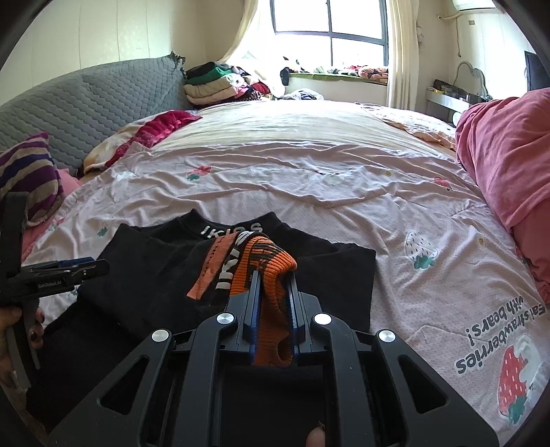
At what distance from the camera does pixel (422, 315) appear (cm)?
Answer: 17.1 cm
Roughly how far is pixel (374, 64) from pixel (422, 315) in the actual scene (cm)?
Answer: 306.0 cm
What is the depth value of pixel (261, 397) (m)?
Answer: 0.131 m
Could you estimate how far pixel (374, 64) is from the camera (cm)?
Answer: 193.3 cm
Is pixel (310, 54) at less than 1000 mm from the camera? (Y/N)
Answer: N
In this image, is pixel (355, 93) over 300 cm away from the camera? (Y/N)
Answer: N
